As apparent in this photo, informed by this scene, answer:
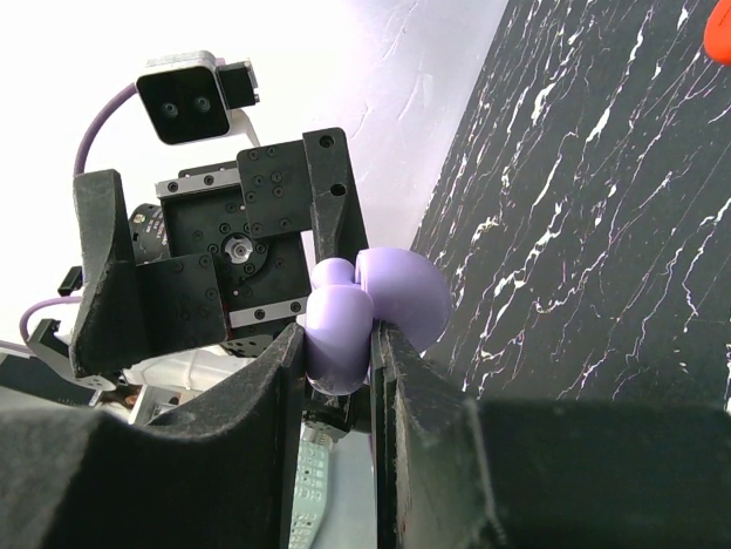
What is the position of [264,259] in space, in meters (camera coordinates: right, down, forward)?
(-0.057, -0.008, 0.258)

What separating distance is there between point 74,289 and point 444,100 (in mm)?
577

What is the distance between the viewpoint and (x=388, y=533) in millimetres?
91

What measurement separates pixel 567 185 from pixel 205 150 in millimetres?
569

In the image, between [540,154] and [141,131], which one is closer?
[540,154]

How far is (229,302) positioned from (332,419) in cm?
32.0

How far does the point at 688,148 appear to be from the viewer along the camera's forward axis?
26.2cm

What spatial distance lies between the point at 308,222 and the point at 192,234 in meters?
0.068

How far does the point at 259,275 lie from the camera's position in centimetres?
26.1

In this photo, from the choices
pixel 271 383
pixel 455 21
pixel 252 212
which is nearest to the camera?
pixel 271 383

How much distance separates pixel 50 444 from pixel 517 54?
635mm

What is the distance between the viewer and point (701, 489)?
31mm

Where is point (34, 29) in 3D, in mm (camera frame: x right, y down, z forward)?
(-479, -353, 663)

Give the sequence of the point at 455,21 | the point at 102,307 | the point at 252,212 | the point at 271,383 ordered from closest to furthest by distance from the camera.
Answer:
the point at 271,383, the point at 102,307, the point at 252,212, the point at 455,21

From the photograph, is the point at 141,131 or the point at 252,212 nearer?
the point at 252,212

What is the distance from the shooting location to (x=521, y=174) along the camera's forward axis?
0.459 m

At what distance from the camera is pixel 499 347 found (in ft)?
1.332

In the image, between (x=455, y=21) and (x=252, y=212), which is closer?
(x=252, y=212)

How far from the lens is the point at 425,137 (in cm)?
75.2

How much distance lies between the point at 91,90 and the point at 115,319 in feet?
2.177

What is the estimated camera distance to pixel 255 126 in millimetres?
734

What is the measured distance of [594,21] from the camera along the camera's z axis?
0.405 meters

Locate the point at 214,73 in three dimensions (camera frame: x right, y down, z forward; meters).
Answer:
(-0.080, -0.107, 0.244)
